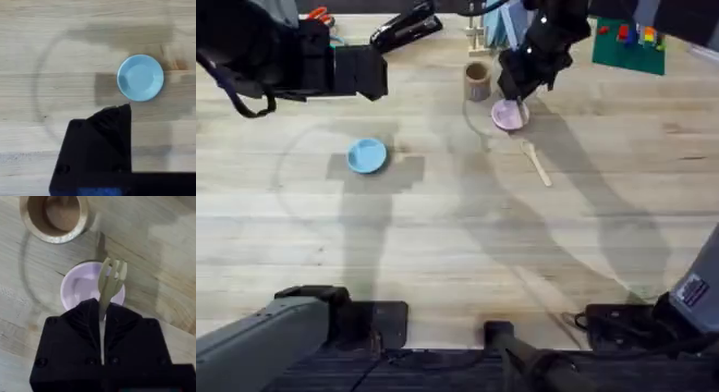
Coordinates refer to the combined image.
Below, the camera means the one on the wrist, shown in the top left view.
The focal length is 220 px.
Before the grasp: does the light-blue plate at (141, 78) fit within a 200 mm grip aperture?

Yep.

I want to know how far the light-blue plate at (141, 78) is from the camera. Roughly is fine. Tell me briefly.

Approximately 387 mm.

